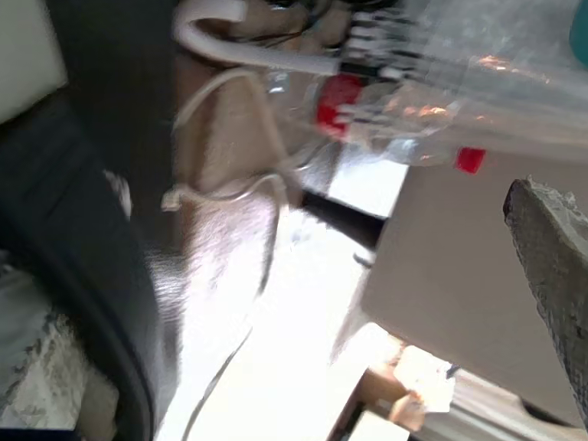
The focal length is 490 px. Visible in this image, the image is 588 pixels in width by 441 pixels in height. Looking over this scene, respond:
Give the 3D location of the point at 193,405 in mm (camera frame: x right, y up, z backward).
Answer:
(-129, -237, -627)

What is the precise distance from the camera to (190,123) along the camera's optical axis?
0.378 metres

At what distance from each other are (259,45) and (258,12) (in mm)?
21

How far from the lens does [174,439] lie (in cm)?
63.5

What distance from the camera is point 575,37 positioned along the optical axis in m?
0.263

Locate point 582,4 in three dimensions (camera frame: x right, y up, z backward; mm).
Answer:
(146, 110, -255)

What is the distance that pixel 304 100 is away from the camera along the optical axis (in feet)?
1.494

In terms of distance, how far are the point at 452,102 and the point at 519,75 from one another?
0.038 m

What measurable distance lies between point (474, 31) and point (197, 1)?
149 mm

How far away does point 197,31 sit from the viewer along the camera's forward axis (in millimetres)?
308

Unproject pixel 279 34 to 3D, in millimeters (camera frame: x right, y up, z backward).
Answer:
(-10, 128, -341)

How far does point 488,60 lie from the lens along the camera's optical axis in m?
0.273

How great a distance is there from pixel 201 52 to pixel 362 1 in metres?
0.107

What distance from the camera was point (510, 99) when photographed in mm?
287

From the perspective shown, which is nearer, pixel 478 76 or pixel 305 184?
pixel 478 76

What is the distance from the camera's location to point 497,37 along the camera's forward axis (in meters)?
0.266

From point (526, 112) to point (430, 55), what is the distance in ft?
0.228

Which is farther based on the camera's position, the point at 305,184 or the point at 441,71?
the point at 305,184

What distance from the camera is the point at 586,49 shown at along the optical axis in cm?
26.7

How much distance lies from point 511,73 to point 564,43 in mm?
29
